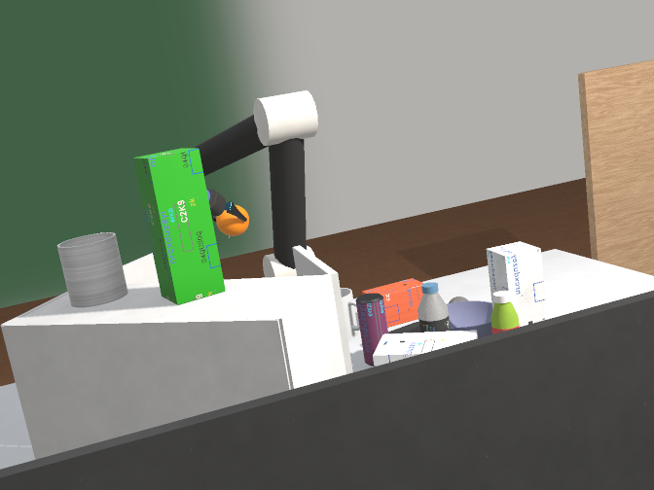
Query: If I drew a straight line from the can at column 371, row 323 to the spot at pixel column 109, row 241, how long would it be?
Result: around 0.559 m
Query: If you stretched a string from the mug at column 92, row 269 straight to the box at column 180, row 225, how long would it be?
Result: around 0.162 m
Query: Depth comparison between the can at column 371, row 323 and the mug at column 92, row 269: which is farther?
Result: the can
